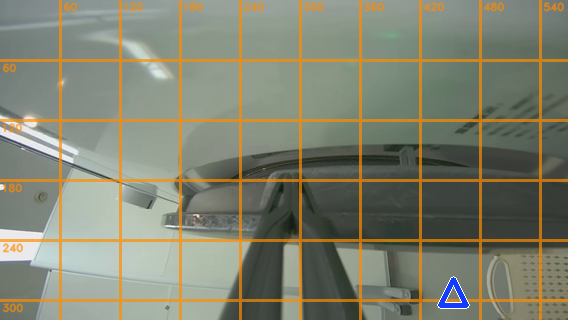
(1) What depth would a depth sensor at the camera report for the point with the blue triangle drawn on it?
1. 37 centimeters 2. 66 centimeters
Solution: 2
